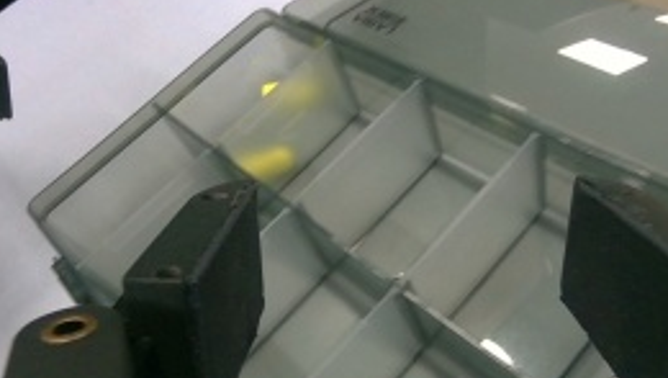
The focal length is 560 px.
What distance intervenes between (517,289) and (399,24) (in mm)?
155

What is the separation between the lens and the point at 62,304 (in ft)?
0.815

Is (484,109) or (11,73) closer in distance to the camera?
(484,109)

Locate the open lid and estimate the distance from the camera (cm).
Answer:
[602,52], 23.1 cm

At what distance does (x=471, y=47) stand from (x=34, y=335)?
0.229 metres

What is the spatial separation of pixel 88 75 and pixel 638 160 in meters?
0.310

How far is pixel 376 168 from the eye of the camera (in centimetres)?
20.1

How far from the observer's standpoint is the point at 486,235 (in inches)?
6.87

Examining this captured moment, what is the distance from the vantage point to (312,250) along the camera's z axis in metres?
0.196

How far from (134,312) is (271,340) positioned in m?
0.132

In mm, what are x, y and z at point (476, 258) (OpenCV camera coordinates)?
(46, 22, 176)

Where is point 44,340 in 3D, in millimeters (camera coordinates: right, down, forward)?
(-35, 19, 69)

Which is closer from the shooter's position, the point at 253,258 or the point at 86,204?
the point at 253,258

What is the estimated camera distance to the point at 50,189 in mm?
229

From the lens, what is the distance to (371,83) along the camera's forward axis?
0.245 m

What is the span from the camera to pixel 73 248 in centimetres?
22.6

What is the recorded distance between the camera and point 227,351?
0.084 meters

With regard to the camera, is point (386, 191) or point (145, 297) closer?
point (145, 297)
